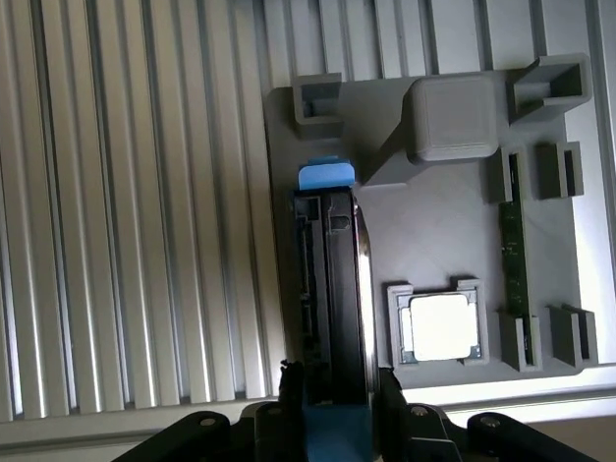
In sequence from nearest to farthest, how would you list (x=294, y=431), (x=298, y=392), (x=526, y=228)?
(x=294, y=431), (x=298, y=392), (x=526, y=228)

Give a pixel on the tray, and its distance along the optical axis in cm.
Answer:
[436, 229], 26.4 cm

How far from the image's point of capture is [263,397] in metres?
0.273

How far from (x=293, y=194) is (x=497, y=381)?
234mm

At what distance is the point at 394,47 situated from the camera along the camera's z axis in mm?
273

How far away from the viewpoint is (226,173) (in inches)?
10.74

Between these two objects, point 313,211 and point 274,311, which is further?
point 274,311

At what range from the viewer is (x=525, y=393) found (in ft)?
0.896

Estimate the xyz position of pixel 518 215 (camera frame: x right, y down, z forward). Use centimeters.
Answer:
(13.3, -1.0, 24.4)

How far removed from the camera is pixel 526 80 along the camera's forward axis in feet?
0.820

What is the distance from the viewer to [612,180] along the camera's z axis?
0.896ft

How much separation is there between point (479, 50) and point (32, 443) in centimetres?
42.5

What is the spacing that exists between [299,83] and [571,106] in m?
0.167

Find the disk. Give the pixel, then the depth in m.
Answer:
(331, 279), 0.118 m

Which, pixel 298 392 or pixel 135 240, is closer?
pixel 298 392

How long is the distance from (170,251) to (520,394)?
270 mm

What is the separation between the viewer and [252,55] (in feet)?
0.897

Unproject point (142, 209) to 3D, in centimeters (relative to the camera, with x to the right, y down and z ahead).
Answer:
(-11.7, -1.5, 27.3)

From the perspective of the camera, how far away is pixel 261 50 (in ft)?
0.897
